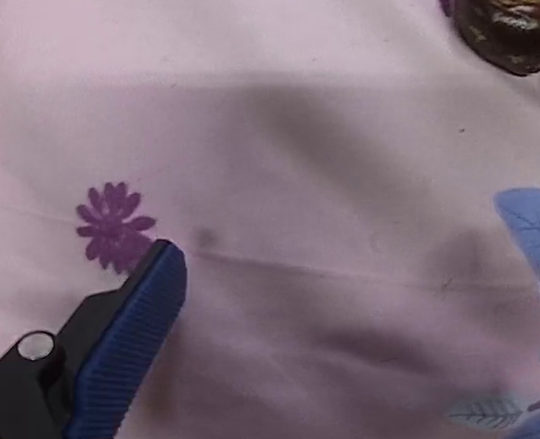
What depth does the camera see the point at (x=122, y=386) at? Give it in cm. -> ~9.1 cm
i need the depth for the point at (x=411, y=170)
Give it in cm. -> ~14.6 cm
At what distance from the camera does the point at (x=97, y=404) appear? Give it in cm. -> ~8.1 cm
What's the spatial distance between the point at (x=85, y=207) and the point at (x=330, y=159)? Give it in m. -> ~0.075 m
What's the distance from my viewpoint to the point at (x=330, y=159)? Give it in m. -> ~0.146 m
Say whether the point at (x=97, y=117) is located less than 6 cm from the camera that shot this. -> no
